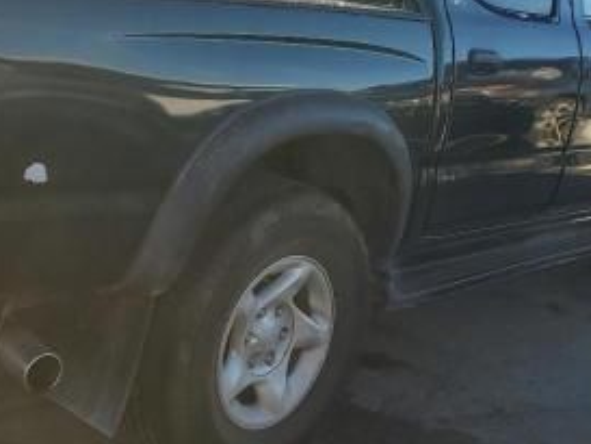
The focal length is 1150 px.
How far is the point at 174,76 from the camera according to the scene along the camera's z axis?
112 inches

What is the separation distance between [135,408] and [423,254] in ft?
4.22

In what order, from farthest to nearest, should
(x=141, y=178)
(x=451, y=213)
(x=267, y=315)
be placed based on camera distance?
(x=451, y=213) > (x=267, y=315) > (x=141, y=178)

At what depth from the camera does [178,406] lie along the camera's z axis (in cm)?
315

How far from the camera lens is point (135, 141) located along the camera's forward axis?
279 cm

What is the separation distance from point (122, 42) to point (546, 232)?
8.24ft

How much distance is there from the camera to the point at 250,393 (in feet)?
11.5

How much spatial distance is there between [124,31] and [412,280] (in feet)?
5.20

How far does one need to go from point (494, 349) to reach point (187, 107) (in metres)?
2.50

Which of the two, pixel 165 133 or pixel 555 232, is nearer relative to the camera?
pixel 165 133

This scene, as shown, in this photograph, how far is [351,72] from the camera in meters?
3.42

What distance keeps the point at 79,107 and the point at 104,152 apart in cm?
14

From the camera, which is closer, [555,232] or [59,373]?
[59,373]

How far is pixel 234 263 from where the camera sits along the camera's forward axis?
315 centimetres

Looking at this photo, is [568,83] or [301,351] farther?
[568,83]

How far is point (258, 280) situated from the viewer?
10.8 feet

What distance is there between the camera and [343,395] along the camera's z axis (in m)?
4.13

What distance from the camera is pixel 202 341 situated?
10.3 ft

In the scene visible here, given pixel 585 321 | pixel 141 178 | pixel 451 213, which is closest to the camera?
pixel 141 178

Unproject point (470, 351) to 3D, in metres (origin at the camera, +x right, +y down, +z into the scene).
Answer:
(0.73, 0.54, 4.91)

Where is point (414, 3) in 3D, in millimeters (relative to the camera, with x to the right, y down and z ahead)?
(391, -723, 3815)

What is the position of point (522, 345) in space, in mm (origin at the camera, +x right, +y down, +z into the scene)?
(977, 530, 5112)

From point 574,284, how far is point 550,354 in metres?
1.23
